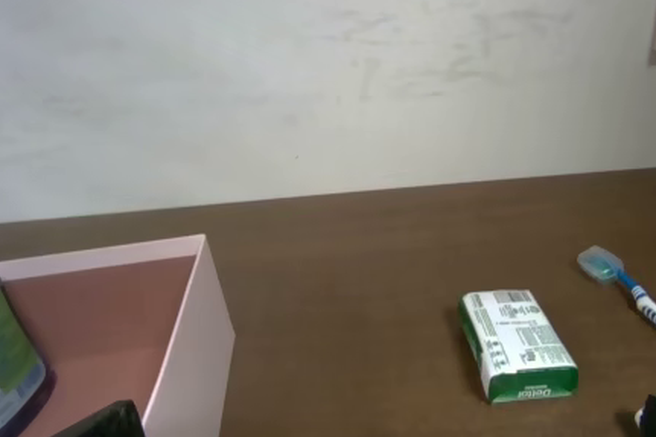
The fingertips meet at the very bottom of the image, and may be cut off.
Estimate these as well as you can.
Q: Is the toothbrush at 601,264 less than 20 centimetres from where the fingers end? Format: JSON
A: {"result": false}
